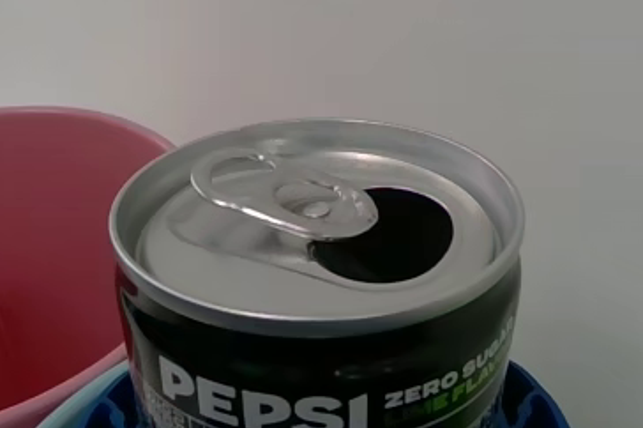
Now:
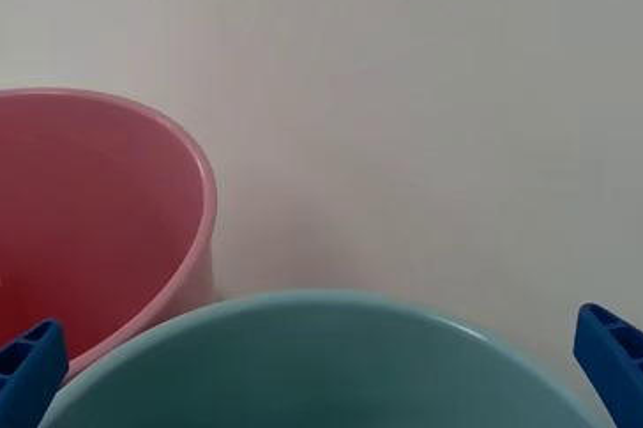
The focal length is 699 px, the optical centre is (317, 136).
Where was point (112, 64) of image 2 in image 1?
[108, 77]
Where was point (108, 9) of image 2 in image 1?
[105, 23]
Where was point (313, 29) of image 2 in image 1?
[309, 48]
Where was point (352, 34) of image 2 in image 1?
[347, 54]
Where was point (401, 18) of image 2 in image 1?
[396, 39]
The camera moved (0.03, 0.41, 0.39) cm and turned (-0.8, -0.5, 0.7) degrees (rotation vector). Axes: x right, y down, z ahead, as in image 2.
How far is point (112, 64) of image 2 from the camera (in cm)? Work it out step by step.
Match in image 1: (108, 77)
Lens distortion: small
Corrected for the turn = (108, 77) rotated by (0.8, 0.5, -0.7) degrees = (114, 70)
Disparity in y = 70 - 64 = 6 px, too small to triangulate
Estimated depth: about 51.3 cm
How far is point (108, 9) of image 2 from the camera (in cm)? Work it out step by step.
Match in image 1: (105, 23)
Lens distortion: small
Corrected for the turn = (105, 23) rotated by (0.8, 0.5, -0.7) degrees = (110, 16)
Disparity in y = 16 - 9 = 7 px, too small to triangulate
Estimated depth: about 48.5 cm
